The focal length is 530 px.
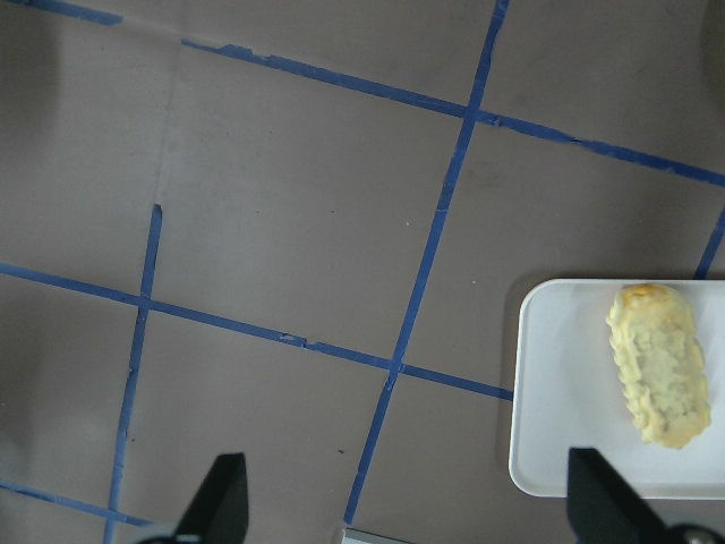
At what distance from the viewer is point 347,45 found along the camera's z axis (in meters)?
0.435

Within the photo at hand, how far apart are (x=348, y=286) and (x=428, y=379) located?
0.118 meters

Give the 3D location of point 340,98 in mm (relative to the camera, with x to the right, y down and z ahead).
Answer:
(-21, -147, 445)

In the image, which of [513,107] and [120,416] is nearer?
[513,107]

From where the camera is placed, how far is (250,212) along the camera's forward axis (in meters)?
0.471

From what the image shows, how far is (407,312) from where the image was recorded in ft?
1.593

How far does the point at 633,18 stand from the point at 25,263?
1.882 feet

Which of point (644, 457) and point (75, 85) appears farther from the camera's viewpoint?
point (644, 457)

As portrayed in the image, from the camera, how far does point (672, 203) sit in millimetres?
452

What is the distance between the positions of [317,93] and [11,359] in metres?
0.396

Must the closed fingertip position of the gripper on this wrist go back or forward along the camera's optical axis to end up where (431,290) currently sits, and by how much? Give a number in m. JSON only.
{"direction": "forward", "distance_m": 0.320}

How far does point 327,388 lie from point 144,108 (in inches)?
11.85

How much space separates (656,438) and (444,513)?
21.4 centimetres

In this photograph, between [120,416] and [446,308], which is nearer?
[446,308]

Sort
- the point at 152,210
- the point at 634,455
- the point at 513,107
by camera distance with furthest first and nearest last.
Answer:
the point at 634,455 > the point at 152,210 > the point at 513,107

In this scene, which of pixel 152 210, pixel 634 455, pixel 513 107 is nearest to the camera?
pixel 513 107

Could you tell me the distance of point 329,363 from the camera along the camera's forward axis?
50.1 cm

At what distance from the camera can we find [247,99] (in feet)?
1.470

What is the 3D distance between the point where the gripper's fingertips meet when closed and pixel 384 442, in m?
0.374

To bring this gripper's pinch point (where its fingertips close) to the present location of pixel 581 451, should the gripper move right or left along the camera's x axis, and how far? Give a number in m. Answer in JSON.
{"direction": "right", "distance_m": 0.046}

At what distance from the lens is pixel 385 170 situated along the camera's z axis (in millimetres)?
457

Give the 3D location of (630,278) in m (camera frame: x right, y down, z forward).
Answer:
(0.236, 0.006, 0.469)

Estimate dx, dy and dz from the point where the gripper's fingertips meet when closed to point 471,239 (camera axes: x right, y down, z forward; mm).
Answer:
(83, -86, 307)

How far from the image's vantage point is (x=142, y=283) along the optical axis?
0.492 meters

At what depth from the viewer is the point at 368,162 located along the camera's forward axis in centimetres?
45.6

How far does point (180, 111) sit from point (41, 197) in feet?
0.508

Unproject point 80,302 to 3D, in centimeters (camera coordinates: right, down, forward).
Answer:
(-26.9, 2.8, 49.9)
